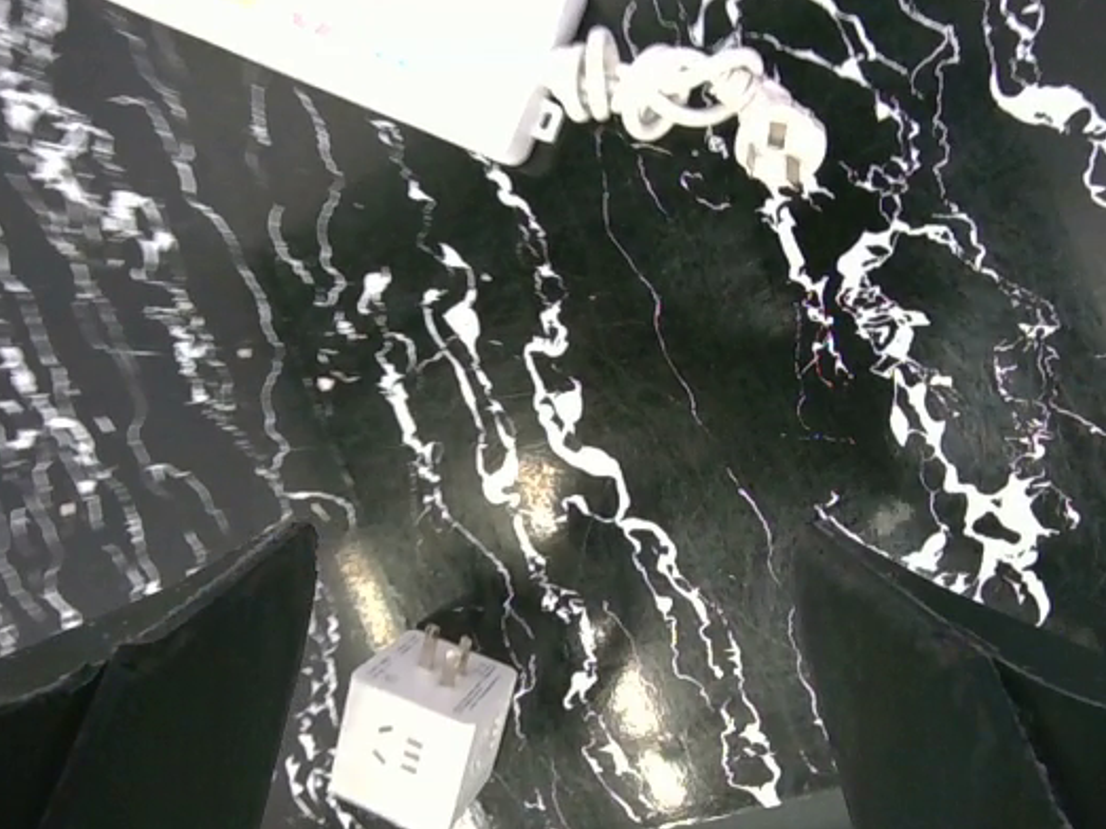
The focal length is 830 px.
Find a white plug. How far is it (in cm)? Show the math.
Location: (428, 703)
Endpoints: (391, 821), (447, 643)
Apparent size = sqrt((447 - 391)**2 + (821 - 643)**2) = 187 px
Physical size ~ 7.9 cm
Depth = focal length * physical size / apparent size = 830 * 7.9 / 187 = 35.1 cm
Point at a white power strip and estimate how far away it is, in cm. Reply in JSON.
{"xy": [432, 24], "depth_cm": 33.3}
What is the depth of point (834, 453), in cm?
33.9
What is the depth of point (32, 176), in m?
0.442
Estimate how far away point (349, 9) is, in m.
0.343
